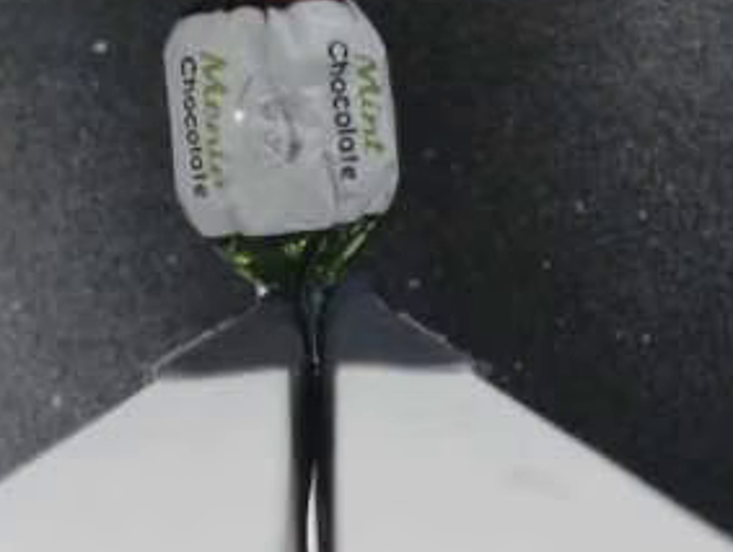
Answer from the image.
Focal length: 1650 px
Prompt: Can you tell how far the surface at 565,387 is from the camera?
Response: About 13.2 inches.

Prompt: Estimate the distance from the camera to the surface at 511,133.
Response: About 13.8 inches.

Prompt: Tell me the distance from the viewpoint to the surface at 708,467.
Response: About 13.0 inches.

Prompt: Depth to the surface at 705,488, please.
Response: About 13.0 inches.

Prompt: How much distance separates the camera from the surface at 470,340?
Response: About 13.3 inches.

Prompt: What distance separates the surface at 138,208 from the camera?
Response: About 13.6 inches.

Prompt: What's the depth to the surface at 591,224?
Response: About 13.6 inches.

